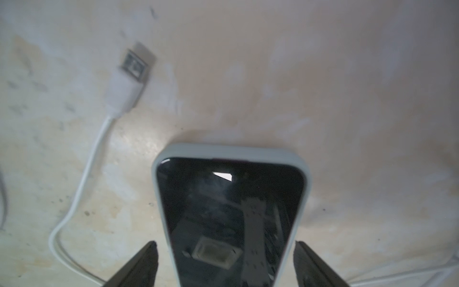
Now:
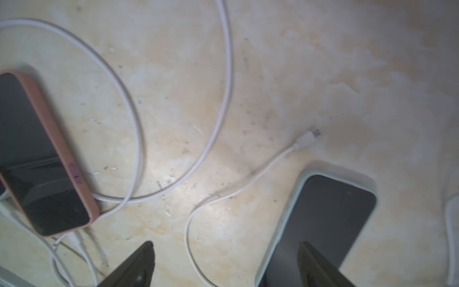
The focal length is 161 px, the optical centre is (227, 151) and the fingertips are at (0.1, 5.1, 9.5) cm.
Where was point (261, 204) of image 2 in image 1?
[134, 212]
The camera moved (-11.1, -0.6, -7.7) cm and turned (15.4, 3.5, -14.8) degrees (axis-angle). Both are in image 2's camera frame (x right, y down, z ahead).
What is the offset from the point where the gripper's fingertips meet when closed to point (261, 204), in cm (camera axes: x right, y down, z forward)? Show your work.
In image 1: (134, 212)
Lens distortion: small
With the camera's turn undone = (134, 212) rotated by (-15.4, -3.5, 14.8) degrees = (85, 238)
Parallax in x = 85 - 261 = -176 px
Pixels from centre = 85 - 227 = -142 px
Depth = (focal length * move right - pixels from centre * move ahead) / parallax = (161 * (-11.1) - (-142) * (-7.7)) / (-176) = (-1787.1 - 1093.4) / (-176) = -2880.5 / (-176) = 16.4 cm
Right of the camera ~ 3.5 cm
Down from the camera ~ 5.0 cm
From the fingertips = (right, down, depth) - fingertips = (3.5, 5.0, 16.4) - (0.1, 5.1, 9.5) = (3.4, -0.1, 6.9) cm
Would the fingertips close on that exact spot? no
